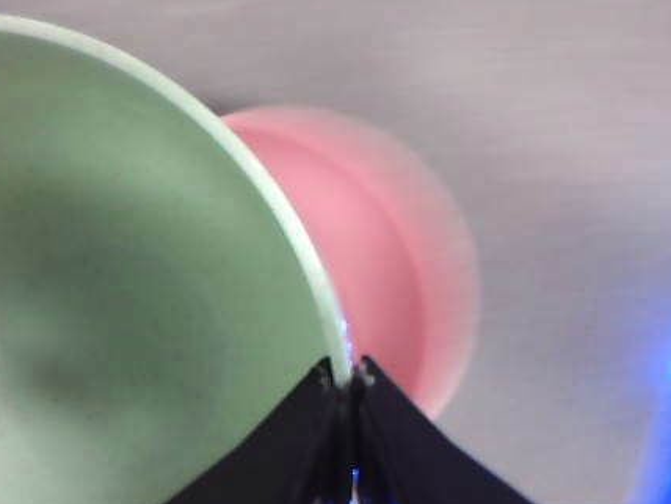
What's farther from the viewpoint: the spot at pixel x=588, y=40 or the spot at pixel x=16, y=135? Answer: the spot at pixel x=588, y=40
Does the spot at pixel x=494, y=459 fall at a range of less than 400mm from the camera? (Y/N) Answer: Y
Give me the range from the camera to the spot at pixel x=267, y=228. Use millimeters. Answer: 141mm
